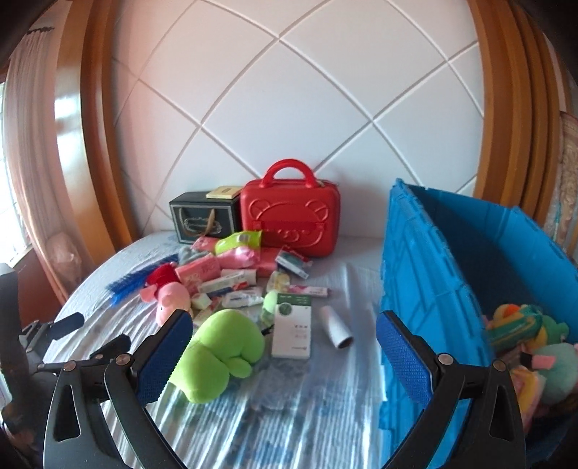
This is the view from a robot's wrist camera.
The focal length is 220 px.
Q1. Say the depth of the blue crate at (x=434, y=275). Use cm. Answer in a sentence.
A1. The range from the camera to the blue crate at (x=434, y=275) is 19.6 cm.

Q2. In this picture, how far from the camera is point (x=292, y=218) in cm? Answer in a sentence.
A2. The distance from the camera to point (x=292, y=218) is 62.9 cm.

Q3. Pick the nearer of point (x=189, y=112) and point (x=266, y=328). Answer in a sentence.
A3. Out of point (x=189, y=112) and point (x=266, y=328), closest to the camera is point (x=266, y=328).

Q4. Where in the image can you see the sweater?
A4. I can't find the sweater in this picture.

